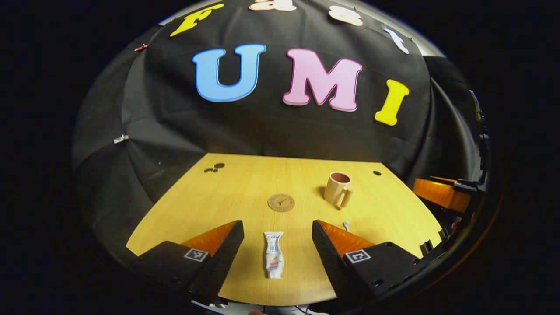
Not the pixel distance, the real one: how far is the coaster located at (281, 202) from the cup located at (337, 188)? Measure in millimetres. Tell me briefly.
Estimated: 192 millimetres.
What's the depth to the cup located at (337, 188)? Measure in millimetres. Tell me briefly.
Maybe 414 millimetres.
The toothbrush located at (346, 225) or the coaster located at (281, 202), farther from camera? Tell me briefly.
It's the coaster.
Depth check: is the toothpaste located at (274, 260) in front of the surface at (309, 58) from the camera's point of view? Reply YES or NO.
YES.
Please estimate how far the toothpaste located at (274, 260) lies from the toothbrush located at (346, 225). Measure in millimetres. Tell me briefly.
Estimated: 241 millimetres.
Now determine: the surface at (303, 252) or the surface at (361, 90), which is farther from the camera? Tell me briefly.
The surface at (361, 90) is farther.
